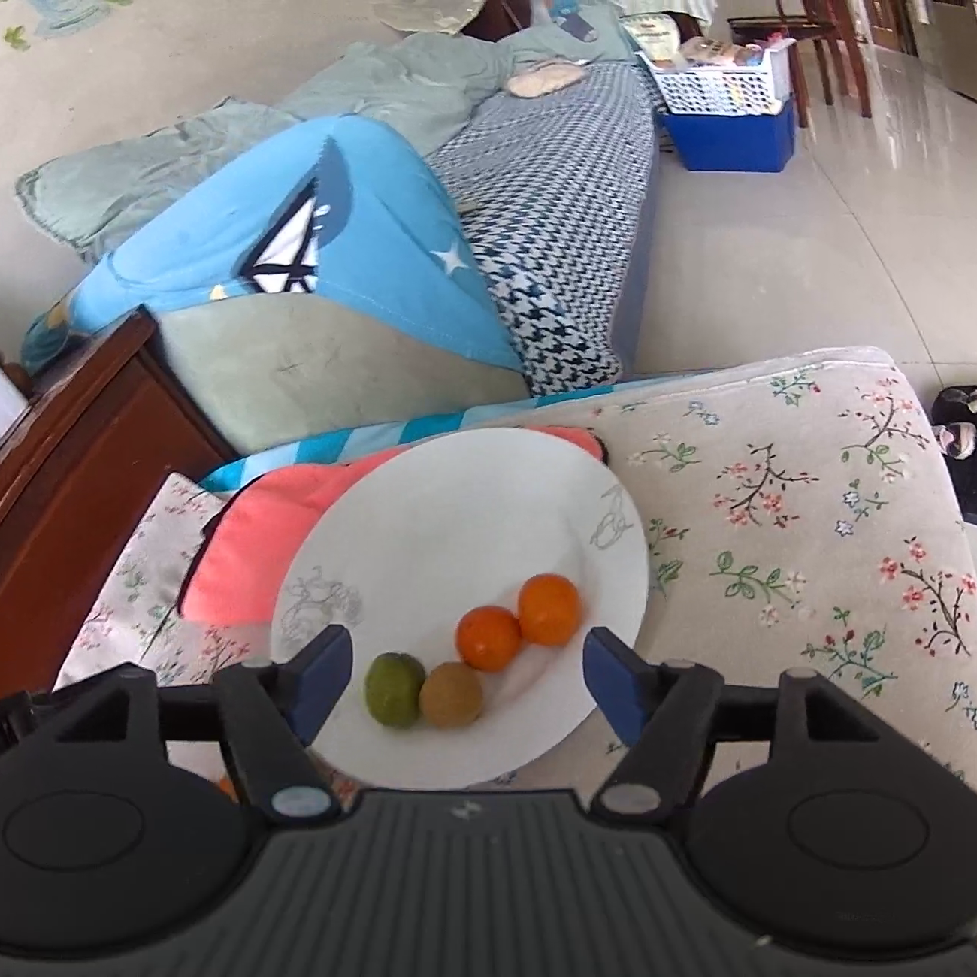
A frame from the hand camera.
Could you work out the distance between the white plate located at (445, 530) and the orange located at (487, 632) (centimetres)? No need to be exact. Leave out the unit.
9
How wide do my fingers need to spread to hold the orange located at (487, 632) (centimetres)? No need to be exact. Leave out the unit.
3
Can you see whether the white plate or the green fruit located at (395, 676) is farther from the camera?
white plate
